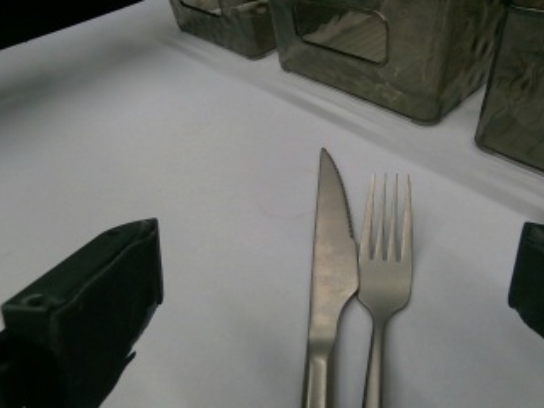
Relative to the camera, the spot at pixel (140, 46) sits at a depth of 401 mm.
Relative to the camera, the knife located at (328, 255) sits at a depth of 169 mm.
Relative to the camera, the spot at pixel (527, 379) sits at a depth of 119 mm.
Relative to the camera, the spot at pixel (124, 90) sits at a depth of 334 mm.
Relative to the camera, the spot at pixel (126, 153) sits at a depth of 264 mm.
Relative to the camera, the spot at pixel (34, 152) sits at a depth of 290 mm.
